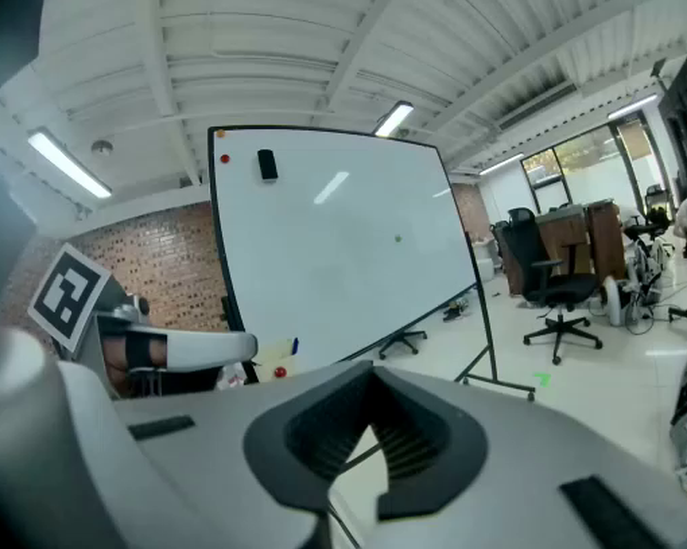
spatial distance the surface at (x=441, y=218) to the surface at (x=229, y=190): 99cm
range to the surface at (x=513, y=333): 172cm
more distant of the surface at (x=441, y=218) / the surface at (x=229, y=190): the surface at (x=441, y=218)
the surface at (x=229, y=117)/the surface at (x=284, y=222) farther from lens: the surface at (x=229, y=117)
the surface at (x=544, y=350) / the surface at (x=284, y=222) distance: 219cm
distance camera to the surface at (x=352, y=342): 72cm
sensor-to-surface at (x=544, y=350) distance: 123cm
